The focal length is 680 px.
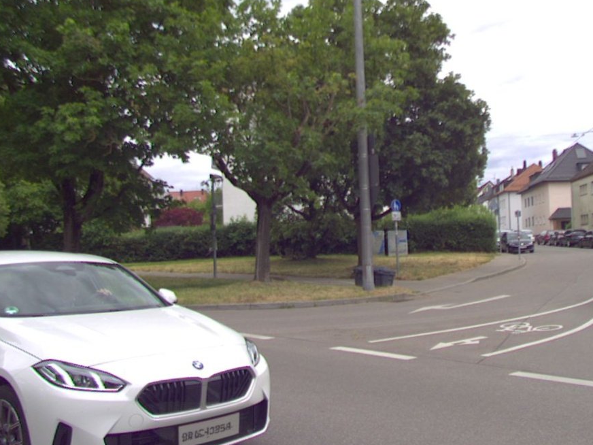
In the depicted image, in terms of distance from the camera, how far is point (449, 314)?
1419 cm

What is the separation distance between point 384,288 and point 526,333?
8.55 metres

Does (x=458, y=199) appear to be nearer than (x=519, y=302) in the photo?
No

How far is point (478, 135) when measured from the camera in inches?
1039

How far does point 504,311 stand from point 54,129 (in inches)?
495

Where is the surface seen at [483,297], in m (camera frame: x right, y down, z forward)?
(5.06, 1.98, 18.16)

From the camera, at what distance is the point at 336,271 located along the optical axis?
29827 millimetres

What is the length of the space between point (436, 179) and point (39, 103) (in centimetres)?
1378

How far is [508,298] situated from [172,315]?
1393 cm

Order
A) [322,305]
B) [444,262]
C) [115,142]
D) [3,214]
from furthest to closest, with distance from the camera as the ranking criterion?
[3,214] → [444,262] → [115,142] → [322,305]

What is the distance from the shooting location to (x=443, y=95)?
26.4 metres

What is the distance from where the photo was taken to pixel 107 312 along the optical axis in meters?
5.18

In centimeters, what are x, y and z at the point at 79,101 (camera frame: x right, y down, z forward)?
(-630, -340, 1994)

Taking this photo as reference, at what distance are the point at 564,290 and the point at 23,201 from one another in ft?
120

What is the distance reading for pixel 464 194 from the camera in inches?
1116

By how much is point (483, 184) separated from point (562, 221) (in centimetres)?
5373

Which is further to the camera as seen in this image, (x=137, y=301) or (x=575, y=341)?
(x=575, y=341)

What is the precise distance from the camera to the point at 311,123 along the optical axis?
2174 centimetres

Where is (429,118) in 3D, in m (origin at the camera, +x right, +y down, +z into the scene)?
(5.01, -3.76, 25.37)

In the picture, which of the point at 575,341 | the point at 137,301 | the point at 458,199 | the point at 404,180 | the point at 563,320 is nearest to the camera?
the point at 137,301

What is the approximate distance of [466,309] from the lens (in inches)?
595

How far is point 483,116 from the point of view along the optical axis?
86.5 ft

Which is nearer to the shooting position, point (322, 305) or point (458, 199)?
point (322, 305)
